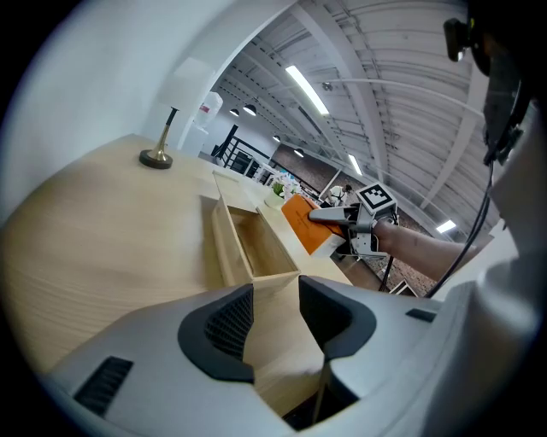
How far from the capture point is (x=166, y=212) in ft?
0.82

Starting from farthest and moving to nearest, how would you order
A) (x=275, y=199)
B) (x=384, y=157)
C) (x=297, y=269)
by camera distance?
(x=384, y=157)
(x=275, y=199)
(x=297, y=269)

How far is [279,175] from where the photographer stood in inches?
26.05

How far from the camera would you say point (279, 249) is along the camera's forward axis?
27.6cm

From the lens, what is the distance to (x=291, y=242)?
51.1 cm

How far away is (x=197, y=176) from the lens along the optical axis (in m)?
0.48

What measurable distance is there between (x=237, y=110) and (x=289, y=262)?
20.799 ft

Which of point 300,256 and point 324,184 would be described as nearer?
point 300,256

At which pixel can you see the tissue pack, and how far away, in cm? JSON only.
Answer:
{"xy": [303, 224], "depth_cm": 28.9}

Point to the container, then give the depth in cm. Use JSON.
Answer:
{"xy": [225, 248], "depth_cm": 22.7}

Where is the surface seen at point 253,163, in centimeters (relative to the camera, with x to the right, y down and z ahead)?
(-62.0, -159.0, 357.3)

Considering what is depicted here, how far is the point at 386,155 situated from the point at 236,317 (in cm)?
440.4

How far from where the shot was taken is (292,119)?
4186 mm

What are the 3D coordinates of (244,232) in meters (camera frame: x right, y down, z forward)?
(-0.086, 0.043, 0.364)

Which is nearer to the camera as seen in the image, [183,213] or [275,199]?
[183,213]

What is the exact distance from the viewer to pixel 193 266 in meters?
0.20

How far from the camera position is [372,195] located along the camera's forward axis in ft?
0.76

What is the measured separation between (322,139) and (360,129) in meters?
2.03

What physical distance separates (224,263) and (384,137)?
3.83 m
